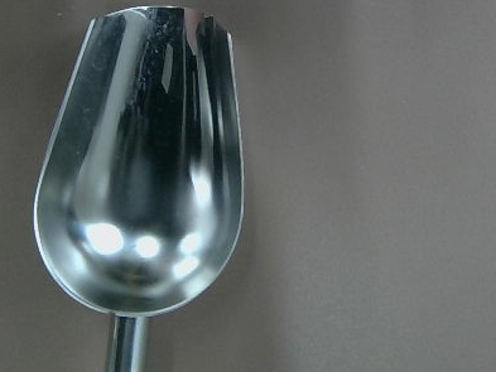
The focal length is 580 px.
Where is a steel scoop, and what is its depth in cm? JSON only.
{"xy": [139, 198], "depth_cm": 28.1}
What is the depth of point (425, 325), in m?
0.30
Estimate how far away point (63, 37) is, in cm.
30.6
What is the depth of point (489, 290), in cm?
30.1
